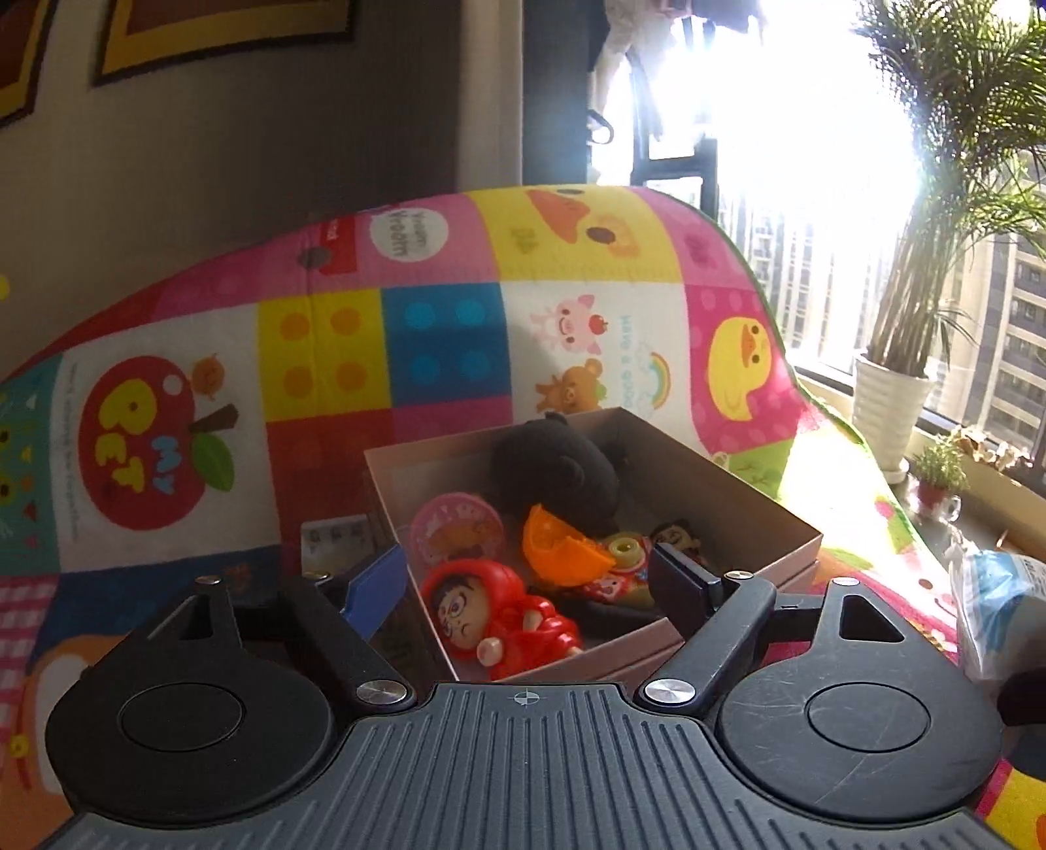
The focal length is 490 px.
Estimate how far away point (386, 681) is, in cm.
6.3
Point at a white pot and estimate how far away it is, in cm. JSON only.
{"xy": [890, 406], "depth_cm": 125.3}
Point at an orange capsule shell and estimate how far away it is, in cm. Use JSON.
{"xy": [563, 550], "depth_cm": 24.7}
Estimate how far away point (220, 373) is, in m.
0.311
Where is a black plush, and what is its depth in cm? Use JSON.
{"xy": [556, 471], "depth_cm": 27.8}
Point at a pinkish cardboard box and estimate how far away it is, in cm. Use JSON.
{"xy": [752, 524], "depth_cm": 25.7}
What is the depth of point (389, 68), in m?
0.923
